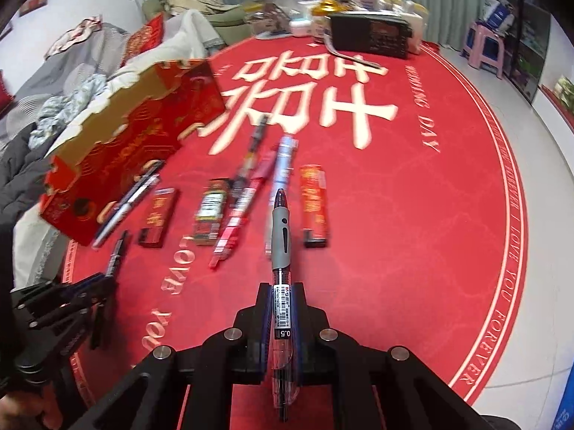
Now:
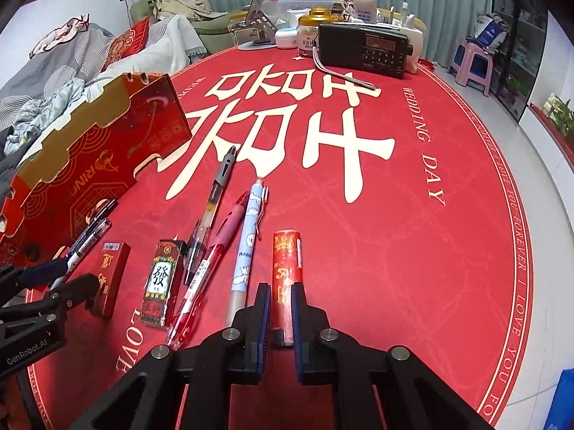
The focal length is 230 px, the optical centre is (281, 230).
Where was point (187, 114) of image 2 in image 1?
[221, 93]
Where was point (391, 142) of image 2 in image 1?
[393, 107]
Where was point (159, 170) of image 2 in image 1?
[201, 135]
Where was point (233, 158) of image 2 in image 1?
[265, 122]
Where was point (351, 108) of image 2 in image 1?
[360, 83]
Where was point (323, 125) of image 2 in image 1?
[336, 97]
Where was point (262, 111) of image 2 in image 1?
[285, 88]
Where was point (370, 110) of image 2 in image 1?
[376, 84]
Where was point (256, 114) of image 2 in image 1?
[280, 90]
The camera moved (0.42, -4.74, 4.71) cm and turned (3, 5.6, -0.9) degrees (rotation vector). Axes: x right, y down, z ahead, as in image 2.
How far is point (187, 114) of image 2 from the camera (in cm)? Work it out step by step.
Same point in image 1: (221, 93)
Lens distortion: too large to triangulate
Depth by eye ~ 28.5 cm
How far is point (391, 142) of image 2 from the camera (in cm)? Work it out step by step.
Same point in image 1: (393, 107)
Lens distortion: too large to triangulate
Depth by eye ~ 21.0 cm
